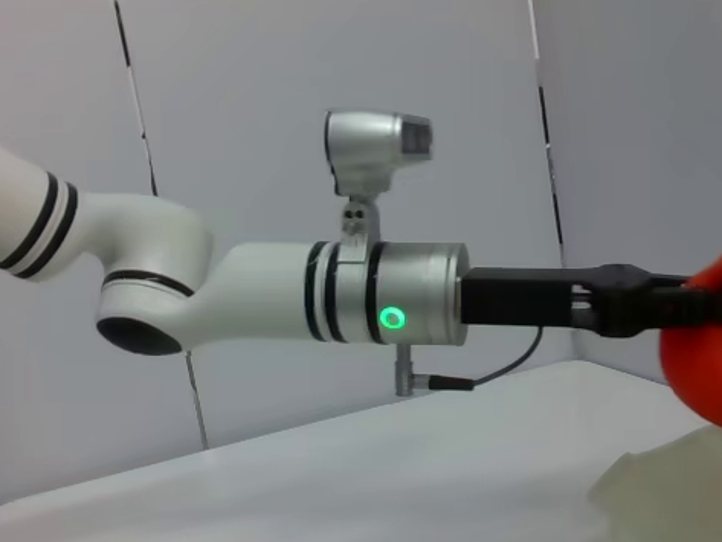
> Work out how far the point at 591,45 is from the camera's viewpoint. In m, please.
0.854
> What's the distance from my viewpoint to the point at 556,113? In m, please.
0.936
> Between the point at 257,173 and the point at 40,113, how far is it? In m, please.
0.198
